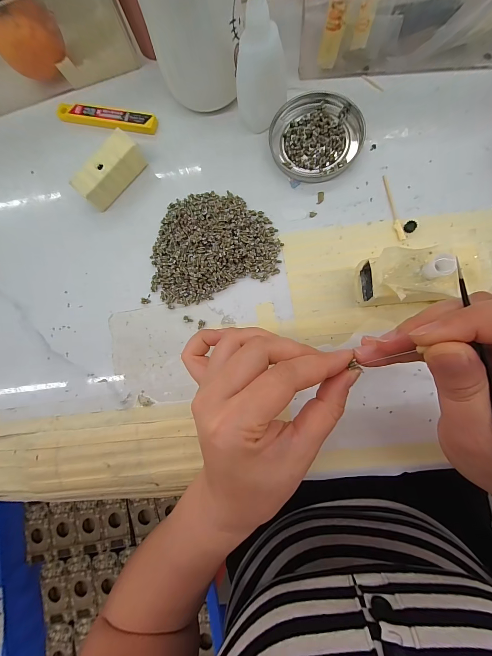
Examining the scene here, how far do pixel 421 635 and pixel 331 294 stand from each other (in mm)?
223

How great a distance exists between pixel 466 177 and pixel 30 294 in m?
0.398

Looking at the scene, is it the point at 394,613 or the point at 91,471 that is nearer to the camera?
the point at 394,613

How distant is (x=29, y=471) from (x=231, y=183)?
307mm

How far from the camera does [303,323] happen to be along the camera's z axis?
230 mm

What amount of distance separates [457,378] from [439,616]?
0.165 metres

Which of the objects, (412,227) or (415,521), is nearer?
(412,227)

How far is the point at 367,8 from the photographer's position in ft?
0.665

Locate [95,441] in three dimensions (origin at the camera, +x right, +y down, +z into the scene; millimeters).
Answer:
(-127, 96, 233)

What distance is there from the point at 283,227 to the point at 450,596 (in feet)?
0.939

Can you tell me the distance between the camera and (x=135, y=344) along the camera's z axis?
243mm

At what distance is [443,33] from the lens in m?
0.216

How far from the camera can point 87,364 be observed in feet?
0.815

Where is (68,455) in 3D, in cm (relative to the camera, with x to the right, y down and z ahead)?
(-15.0, 10.7, 23.3)

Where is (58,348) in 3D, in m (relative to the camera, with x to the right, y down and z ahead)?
(-0.172, 0.019, 0.252)

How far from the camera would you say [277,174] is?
24.7 cm

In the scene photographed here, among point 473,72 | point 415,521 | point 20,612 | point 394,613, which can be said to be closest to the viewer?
point 394,613

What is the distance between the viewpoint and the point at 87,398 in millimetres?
242

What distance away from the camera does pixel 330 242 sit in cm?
23.5

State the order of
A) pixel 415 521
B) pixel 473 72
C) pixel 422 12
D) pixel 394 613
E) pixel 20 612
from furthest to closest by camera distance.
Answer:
pixel 20 612, pixel 415 521, pixel 473 72, pixel 422 12, pixel 394 613

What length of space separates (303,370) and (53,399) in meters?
0.232

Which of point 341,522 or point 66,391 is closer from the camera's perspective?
point 66,391

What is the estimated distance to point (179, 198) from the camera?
0.254 meters
